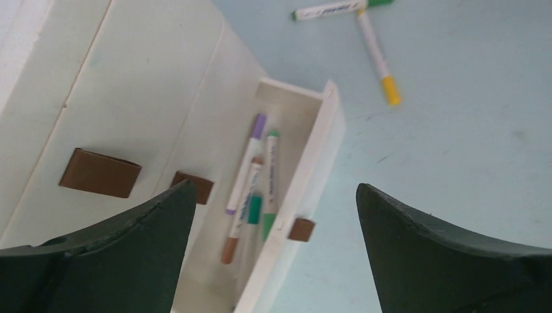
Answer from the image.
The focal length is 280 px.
Find which of pixel (217,184) and pixel (392,128) lies farther from the camera.
(A) pixel (217,184) (B) pixel (392,128)
Answer: (B)
Does the gap between the lens and pixel (266,131) exceed 550 millimeters?
(A) No (B) Yes
Answer: (A)
Hey, which is nearer the camera, pixel (230,61) or pixel (32,218)?
(A) pixel (230,61) (B) pixel (32,218)
Answer: (B)
